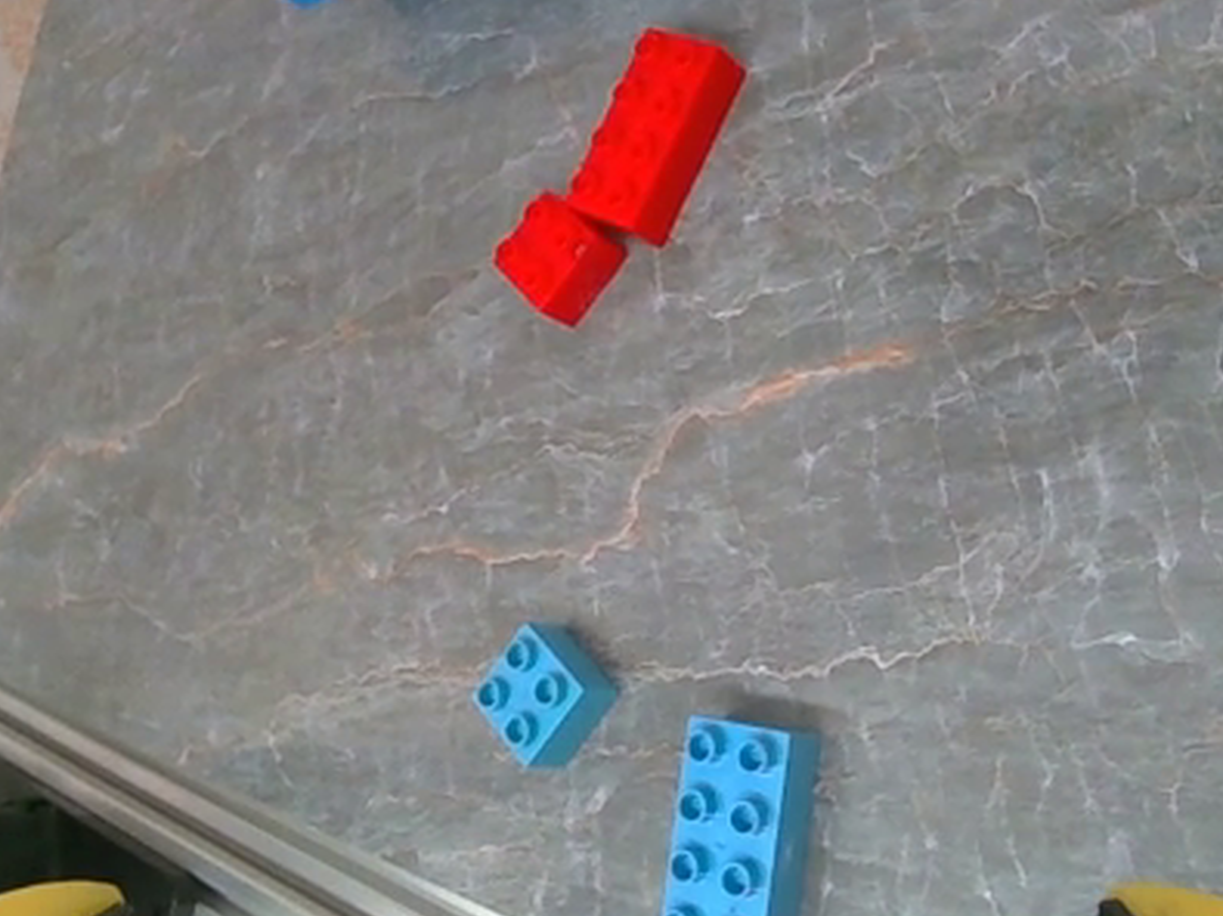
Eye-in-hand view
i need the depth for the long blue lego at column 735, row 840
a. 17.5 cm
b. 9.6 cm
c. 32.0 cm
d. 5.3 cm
c
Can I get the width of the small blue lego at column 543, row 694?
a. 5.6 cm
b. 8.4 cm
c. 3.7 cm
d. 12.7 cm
c
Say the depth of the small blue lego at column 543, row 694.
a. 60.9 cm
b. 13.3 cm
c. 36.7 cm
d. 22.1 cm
c
